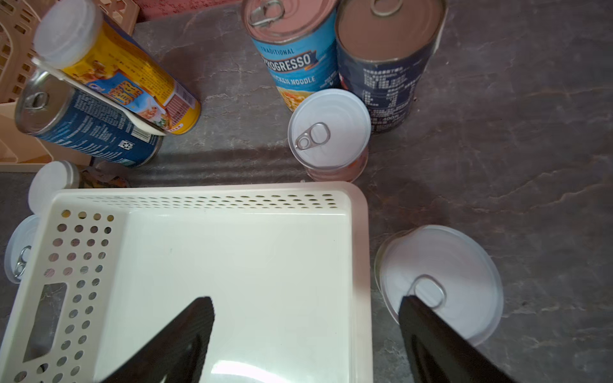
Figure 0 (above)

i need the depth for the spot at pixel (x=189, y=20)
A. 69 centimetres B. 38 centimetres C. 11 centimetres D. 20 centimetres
B.
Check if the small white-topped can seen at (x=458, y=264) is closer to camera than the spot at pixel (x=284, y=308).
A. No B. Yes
B.
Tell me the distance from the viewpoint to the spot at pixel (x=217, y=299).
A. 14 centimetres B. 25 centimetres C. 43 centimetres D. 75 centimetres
B.
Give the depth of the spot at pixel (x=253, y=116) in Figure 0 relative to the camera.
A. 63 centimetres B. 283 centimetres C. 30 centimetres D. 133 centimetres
C.
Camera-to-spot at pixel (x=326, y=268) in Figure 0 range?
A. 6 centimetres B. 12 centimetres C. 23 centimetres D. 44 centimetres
C.
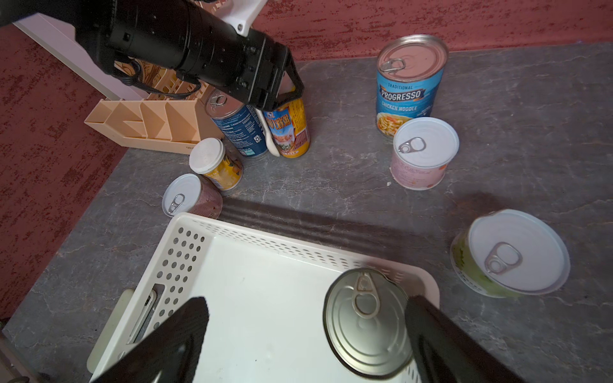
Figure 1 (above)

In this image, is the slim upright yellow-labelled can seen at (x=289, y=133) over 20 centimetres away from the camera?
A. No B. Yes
B.
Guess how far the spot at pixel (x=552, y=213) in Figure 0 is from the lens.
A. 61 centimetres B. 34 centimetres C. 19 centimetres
C.
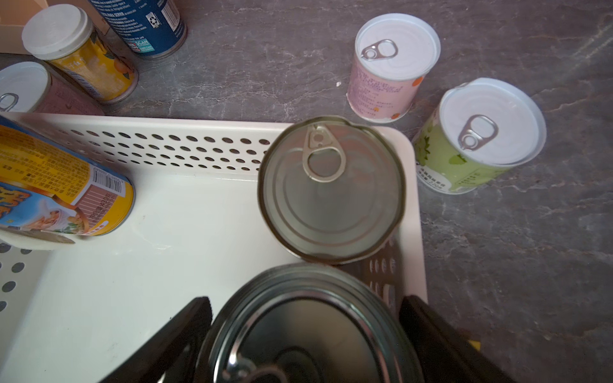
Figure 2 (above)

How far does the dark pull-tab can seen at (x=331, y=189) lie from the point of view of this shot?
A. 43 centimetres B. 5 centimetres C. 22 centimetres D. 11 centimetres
D.
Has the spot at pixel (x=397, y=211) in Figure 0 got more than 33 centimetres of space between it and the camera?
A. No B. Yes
A.
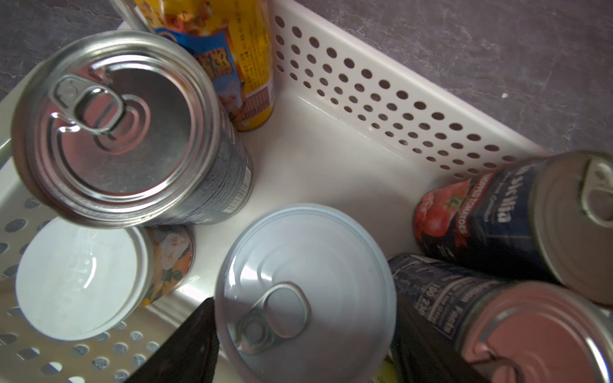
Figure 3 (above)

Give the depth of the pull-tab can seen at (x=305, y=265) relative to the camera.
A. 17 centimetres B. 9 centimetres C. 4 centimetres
B.
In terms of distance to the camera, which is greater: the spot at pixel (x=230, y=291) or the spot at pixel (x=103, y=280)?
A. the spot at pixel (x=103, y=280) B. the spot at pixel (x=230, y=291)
A.
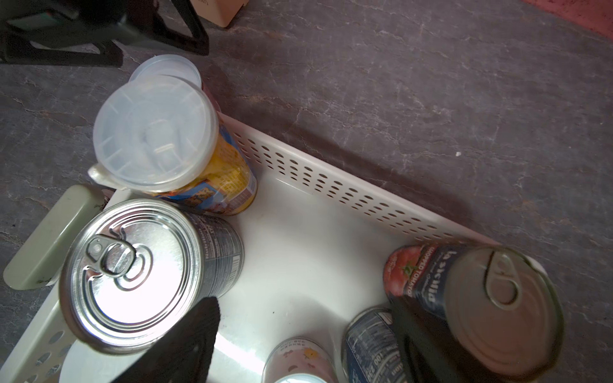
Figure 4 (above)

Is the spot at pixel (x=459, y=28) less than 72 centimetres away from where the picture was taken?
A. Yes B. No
A.
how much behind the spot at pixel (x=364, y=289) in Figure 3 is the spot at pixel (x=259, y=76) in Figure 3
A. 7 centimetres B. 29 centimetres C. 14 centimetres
A.
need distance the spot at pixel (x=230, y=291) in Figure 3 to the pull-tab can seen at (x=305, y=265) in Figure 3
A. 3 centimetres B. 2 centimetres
A.
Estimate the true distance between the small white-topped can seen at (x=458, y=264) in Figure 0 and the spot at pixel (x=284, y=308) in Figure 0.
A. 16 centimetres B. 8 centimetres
A.
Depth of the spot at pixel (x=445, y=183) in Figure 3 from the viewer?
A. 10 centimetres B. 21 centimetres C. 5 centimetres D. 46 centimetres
B.
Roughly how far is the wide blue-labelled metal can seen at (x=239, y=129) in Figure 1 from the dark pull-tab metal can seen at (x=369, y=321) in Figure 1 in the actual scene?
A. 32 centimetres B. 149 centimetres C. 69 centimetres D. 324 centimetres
A.
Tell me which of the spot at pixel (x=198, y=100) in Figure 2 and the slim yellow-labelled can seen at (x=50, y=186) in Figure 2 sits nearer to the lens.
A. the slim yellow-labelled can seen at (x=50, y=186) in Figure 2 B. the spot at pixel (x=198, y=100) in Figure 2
A.
